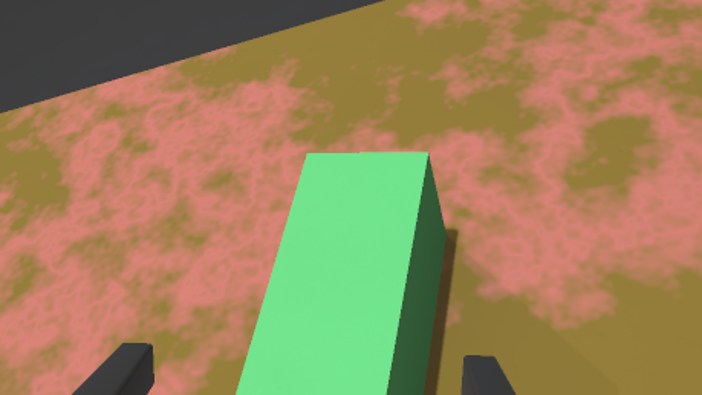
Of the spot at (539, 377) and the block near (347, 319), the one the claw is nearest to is the block near (347, 319).
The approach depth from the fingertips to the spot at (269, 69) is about 24.1 centimeters.
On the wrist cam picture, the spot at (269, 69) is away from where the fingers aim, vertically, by 5.1 centimeters up.
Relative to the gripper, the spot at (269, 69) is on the left.
